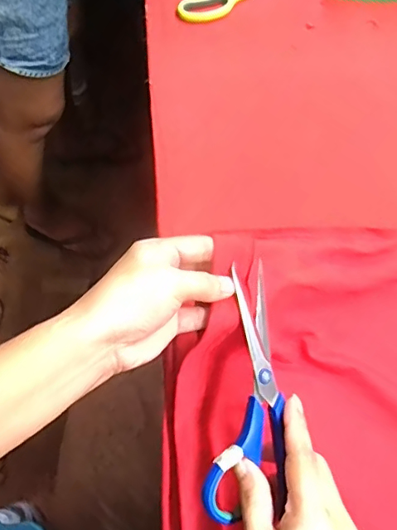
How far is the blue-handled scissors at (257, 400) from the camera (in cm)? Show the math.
Edge pixels: (232, 265), (232, 525)
Physical size across the view ≈ 17.6 cm
Apparent size = 525 − 265 = 260 px
Focal length ≈ 510 px
Distance = focal length × physical size / apparent size = 510 × 17.6 / 260 = 34.5 cm
